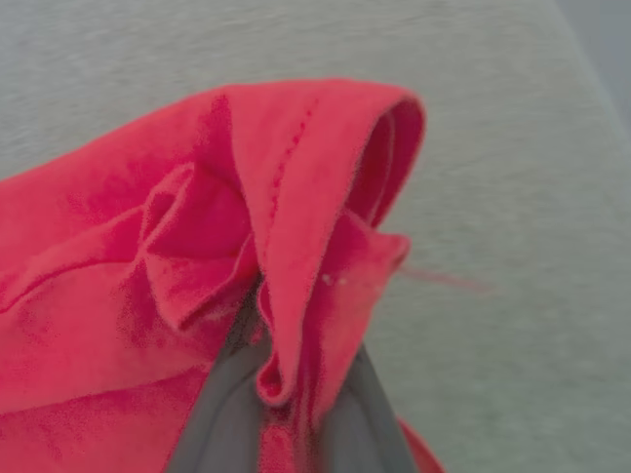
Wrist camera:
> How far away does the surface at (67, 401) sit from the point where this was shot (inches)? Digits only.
6.1
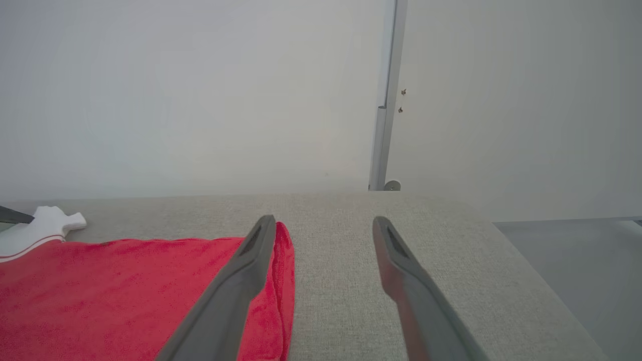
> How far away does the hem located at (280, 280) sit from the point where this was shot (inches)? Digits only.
9.5
